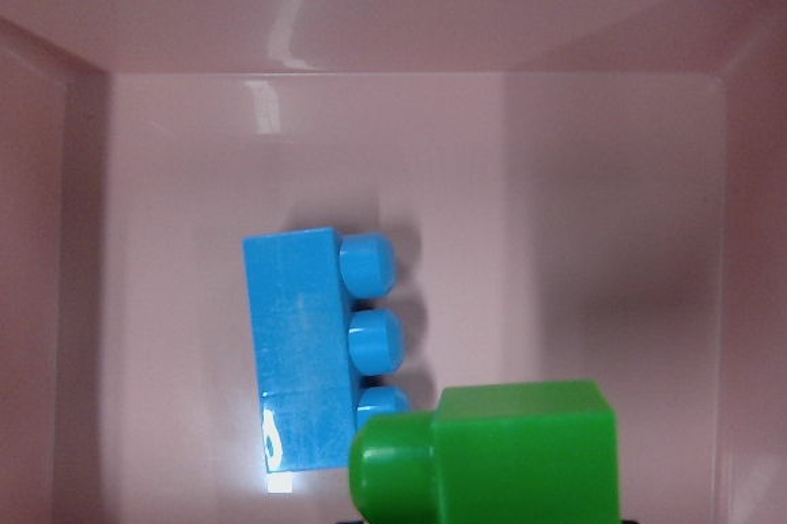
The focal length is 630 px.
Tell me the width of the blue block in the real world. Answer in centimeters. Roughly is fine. 6 centimeters
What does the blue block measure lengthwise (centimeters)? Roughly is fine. 9 centimeters
